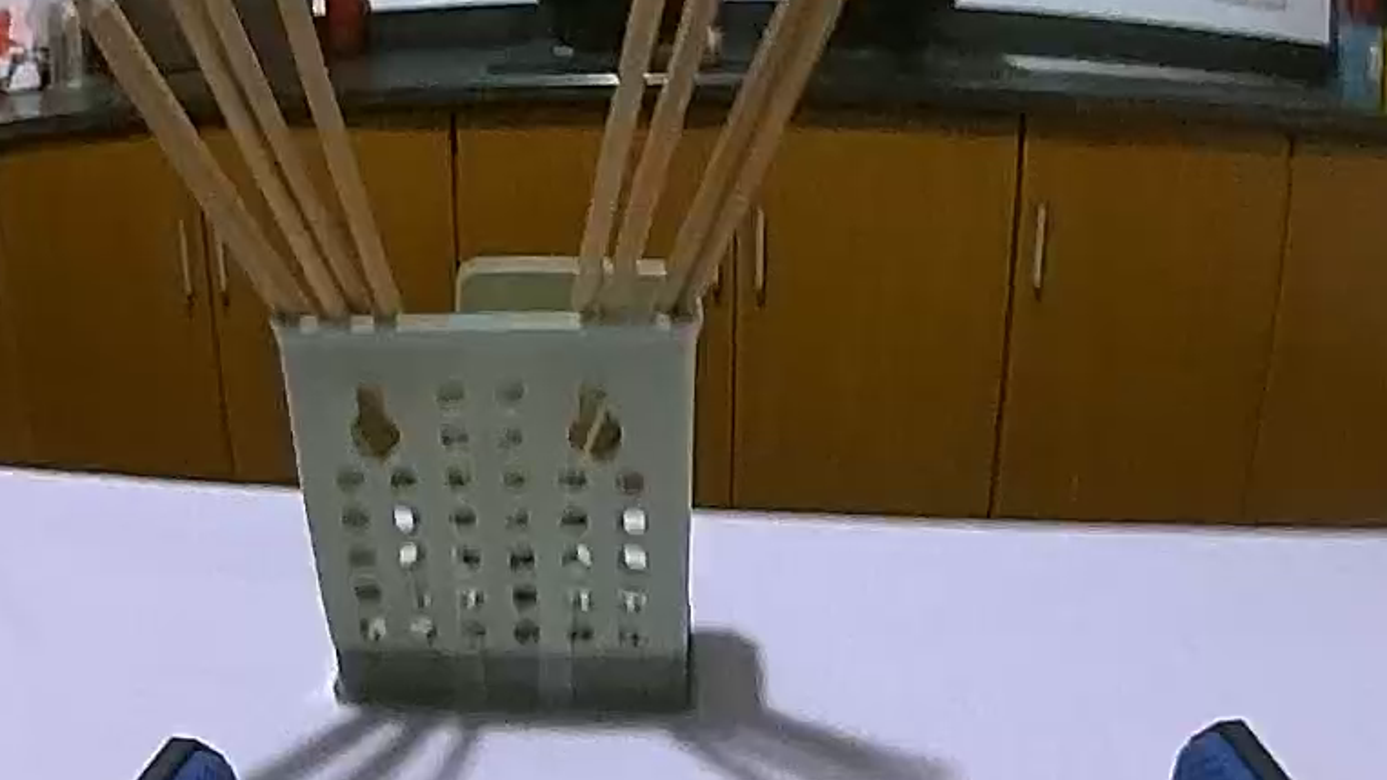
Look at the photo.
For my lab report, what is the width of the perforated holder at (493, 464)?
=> 12.8 cm
